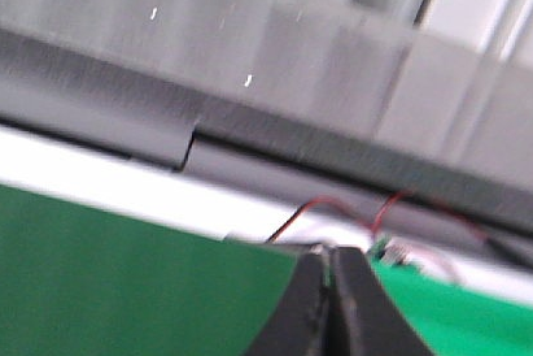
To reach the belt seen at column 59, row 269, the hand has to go left.
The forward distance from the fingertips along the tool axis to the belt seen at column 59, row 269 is 18.8 cm.
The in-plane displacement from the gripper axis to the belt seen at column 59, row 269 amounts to 14.3 cm left and 11.7 cm down.
